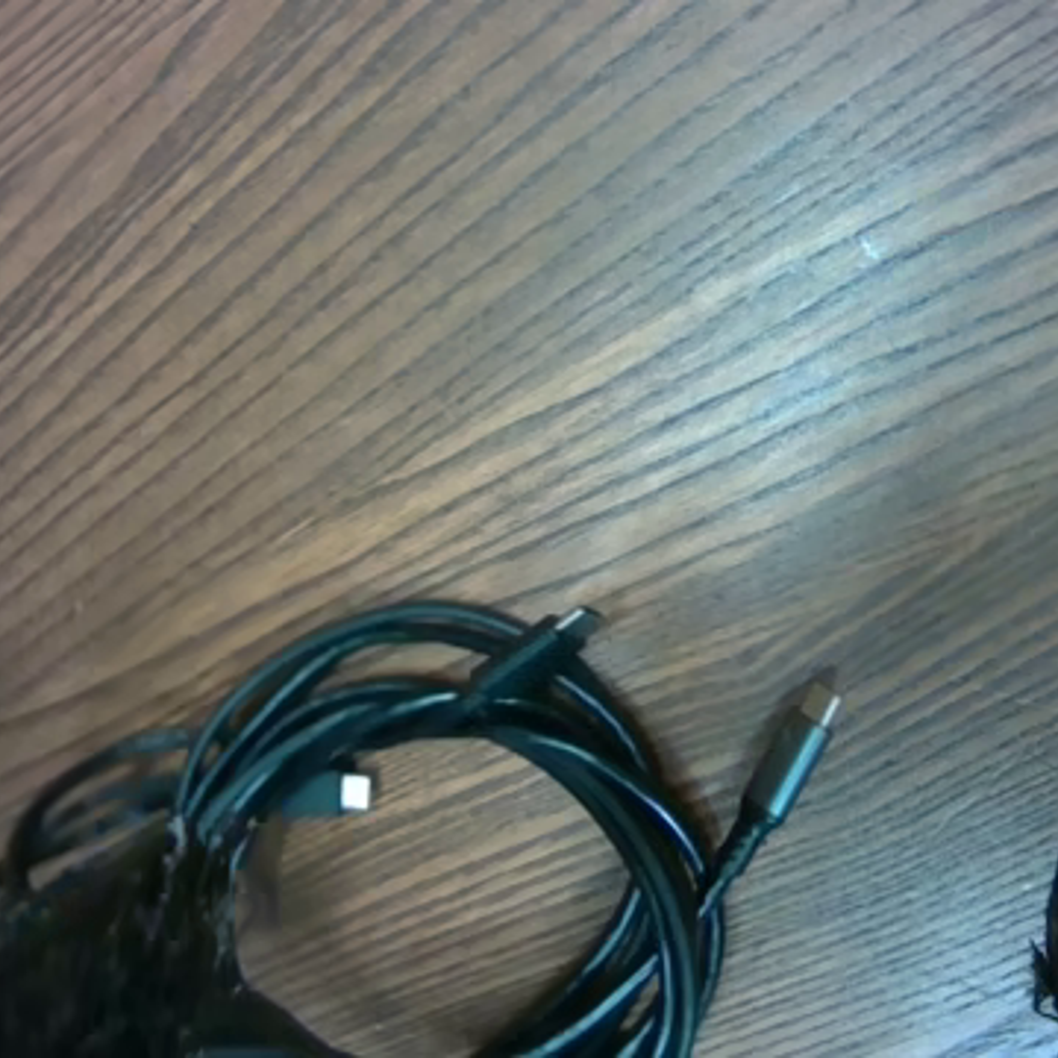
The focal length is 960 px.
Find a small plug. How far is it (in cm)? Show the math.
Pixel: (797, 745)
Edges: (759, 819), (831, 674)
Apparent span = sqrt((831 - 759)^2 + (819 - 674)^2) = 162 px
Actual span ≈ 3.5 cm
Distance = focal length * actual span / apparent span = 960 * 3.5 / 162 = 20.7 cm
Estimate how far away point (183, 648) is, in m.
0.241
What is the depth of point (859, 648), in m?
0.201
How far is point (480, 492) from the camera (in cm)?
21.9
